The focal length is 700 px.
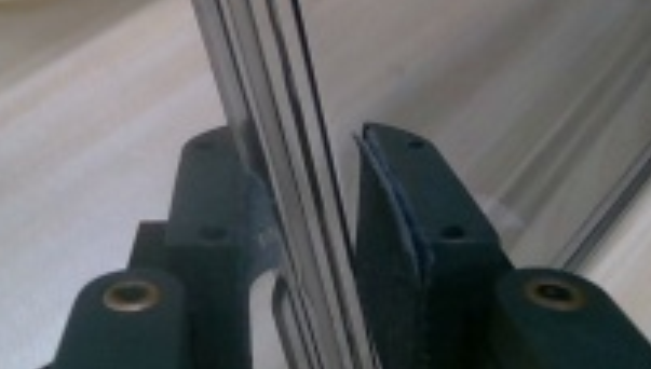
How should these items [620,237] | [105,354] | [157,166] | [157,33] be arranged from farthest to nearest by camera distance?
[620,237] > [157,33] > [157,166] > [105,354]

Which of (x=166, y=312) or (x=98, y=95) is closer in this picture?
(x=166, y=312)

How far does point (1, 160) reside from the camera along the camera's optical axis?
7.36 inches

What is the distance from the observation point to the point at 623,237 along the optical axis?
250 mm

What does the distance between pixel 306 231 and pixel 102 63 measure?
0.148 metres

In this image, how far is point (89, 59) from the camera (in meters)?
0.214

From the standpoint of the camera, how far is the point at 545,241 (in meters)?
0.220

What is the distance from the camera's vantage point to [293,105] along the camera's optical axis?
3.29 inches

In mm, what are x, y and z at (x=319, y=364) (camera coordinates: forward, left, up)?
(98, 1, -24)

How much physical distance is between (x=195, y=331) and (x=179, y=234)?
1.1 centimetres

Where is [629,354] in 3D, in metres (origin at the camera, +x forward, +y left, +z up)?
(0.067, -0.027, -0.015)

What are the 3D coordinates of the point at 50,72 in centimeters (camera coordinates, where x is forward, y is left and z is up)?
(20.7, 8.5, 3.5)

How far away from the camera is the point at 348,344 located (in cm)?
9.8

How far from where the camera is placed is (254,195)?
3.54 inches

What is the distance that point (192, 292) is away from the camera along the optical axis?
77 mm

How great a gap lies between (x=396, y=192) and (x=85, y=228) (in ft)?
0.402

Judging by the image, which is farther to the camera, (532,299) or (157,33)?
(157,33)

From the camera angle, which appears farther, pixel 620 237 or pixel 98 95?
pixel 620 237

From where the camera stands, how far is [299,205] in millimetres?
90

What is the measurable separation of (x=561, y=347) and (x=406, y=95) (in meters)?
0.080

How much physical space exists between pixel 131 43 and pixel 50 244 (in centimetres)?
7.6

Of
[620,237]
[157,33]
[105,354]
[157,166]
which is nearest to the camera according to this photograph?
[105,354]

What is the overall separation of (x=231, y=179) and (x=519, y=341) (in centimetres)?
4.0
